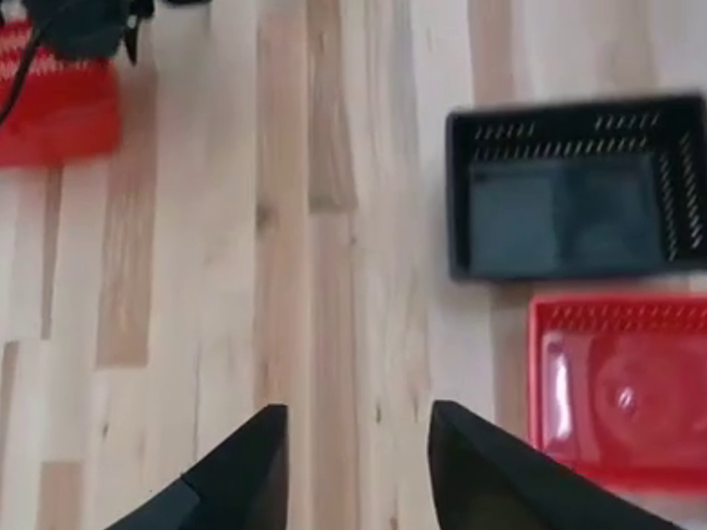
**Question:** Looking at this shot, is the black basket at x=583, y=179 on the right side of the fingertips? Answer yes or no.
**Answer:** yes

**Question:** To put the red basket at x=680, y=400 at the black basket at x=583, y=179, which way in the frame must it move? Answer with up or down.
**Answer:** up

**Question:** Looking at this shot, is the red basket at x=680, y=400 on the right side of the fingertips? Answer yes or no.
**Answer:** yes

